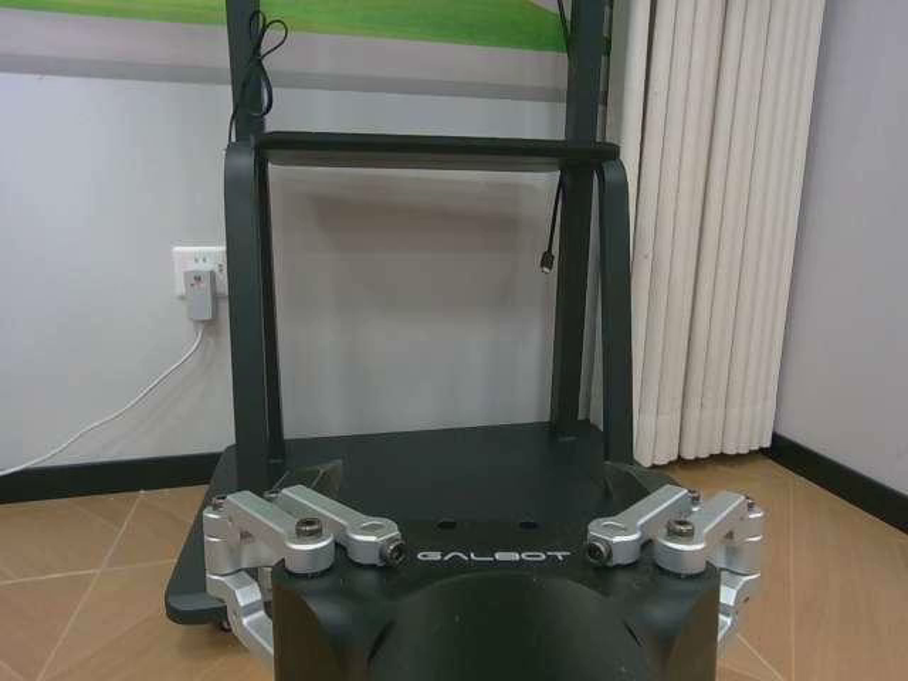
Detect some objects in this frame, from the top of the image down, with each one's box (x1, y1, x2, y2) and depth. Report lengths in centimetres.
- cream pleated curtain: [609, 0, 824, 465]; 94.8 cm
- black metal rolling stand: [209, 0, 633, 519]; 91.5 cm
- black cable: [227, 10, 289, 143]; 77.0 cm
- white wall socket: [172, 245, 228, 298]; 92.2 cm
- white charger plug: [183, 270, 217, 322]; 91.0 cm

